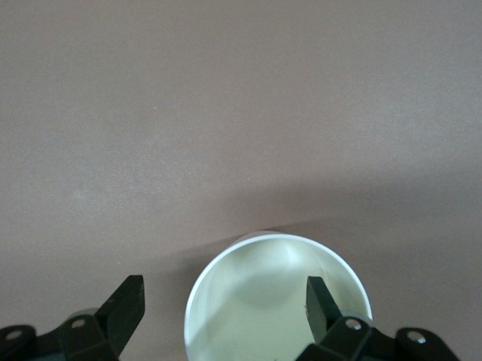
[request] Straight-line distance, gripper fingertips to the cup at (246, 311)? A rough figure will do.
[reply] 3 cm
